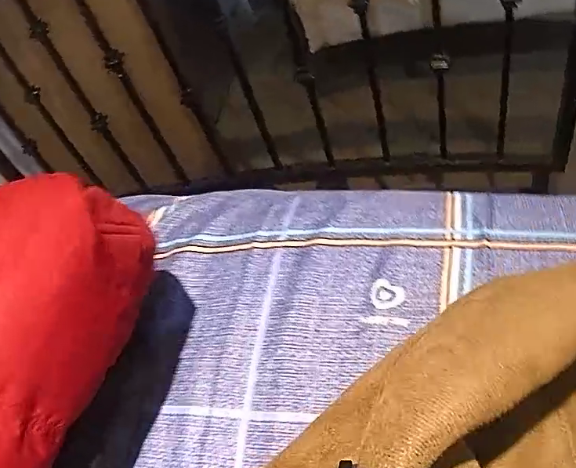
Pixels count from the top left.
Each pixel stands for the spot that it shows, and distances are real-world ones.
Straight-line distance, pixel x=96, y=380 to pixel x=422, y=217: 30.9 centimetres.
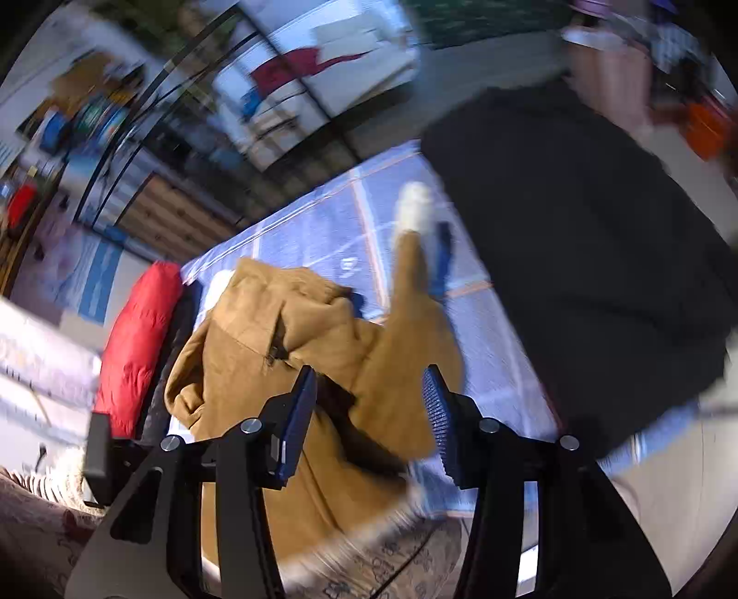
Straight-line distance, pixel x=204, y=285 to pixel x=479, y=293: 70.3 centimetres.
